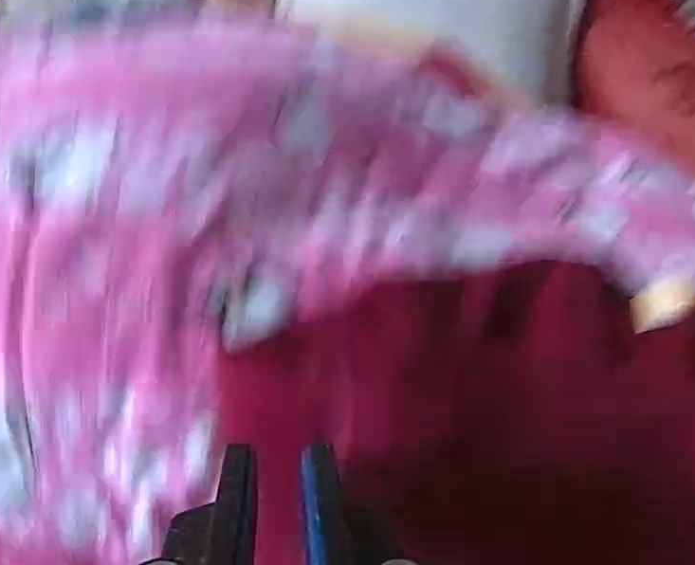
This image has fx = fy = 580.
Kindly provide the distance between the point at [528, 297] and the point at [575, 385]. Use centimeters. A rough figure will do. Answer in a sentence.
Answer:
The distance from the point at [528, 297] to the point at [575, 385] is 4 centimeters.
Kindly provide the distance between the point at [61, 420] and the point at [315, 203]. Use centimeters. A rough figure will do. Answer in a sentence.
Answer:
The distance from the point at [61, 420] to the point at [315, 203] is 15 centimeters.
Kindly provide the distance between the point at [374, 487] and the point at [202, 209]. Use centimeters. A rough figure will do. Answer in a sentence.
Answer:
The distance from the point at [374, 487] to the point at [202, 209] is 14 centimeters.
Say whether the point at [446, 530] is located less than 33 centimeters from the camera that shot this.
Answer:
Yep.
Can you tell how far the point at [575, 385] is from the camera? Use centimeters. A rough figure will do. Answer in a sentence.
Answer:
Measured from the camera, the point at [575, 385] is 22 centimeters away.
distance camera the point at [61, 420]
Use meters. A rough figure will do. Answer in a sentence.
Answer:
The point at [61, 420] appears at a camera distance of 0.18 meters.
